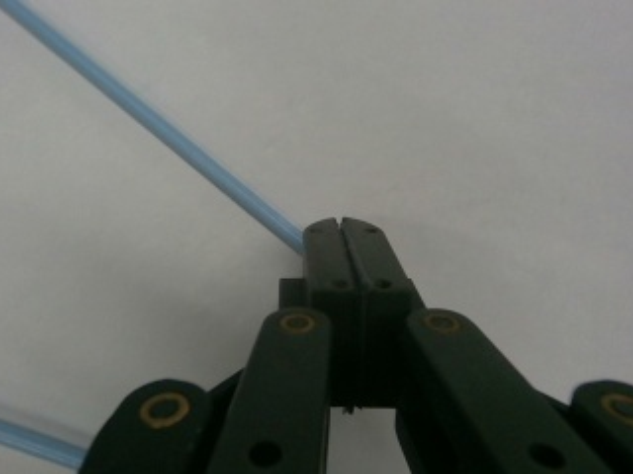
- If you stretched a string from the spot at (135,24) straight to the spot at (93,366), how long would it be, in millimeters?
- That's roughly 98 mm.
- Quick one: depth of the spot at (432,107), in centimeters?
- The camera is 12.2 cm from the spot at (432,107).
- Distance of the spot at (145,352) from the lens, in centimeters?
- Approximately 11.2 cm.
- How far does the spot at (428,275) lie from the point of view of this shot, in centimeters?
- Its depth is about 11.5 cm.
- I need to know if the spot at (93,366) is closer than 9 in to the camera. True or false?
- True
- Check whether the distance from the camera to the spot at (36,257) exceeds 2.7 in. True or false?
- True
